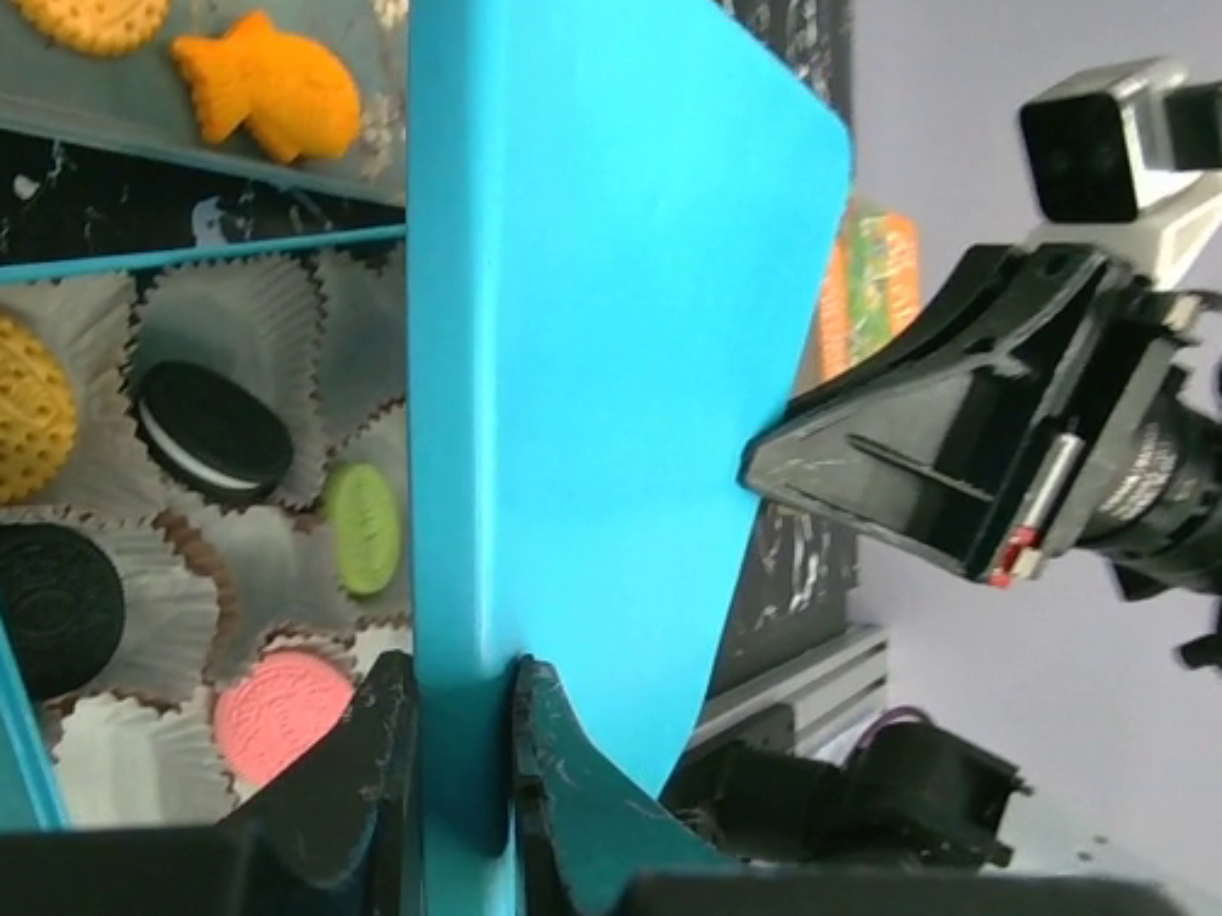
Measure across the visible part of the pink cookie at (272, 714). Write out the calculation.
True size ~ 4.4 cm
Edge pixels: (226, 757), (331, 663)
Size in the image = sqrt((331 - 226)**2 + (757 - 663)**2) = 141 px
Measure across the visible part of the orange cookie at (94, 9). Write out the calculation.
True size ~ 3.9 cm
Edge pixels: (18, 9), (168, 9)
Size in the image = 168 - 18 = 150 px
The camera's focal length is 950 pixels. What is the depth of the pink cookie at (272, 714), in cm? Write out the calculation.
Distance from the camera = focal length * true size / size in the image = 950 * 4.4 / 141 = 29.6 cm
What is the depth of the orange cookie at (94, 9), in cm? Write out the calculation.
Distance from the camera = focal length * true size / size in the image = 950 * 3.9 / 150 = 24.7 cm
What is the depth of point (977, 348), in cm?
27.6
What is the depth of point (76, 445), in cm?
24.2
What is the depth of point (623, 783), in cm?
9.4
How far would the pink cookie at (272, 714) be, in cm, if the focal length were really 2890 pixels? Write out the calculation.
Distance from the camera = focal length * true size / size in the image = 2890 * 4.4 / 141 = 90.2 cm
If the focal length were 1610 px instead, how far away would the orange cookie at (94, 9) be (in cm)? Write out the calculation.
Distance from the camera = focal length * true size / size in the image = 1610 * 3.9 / 150 = 41.9 cm
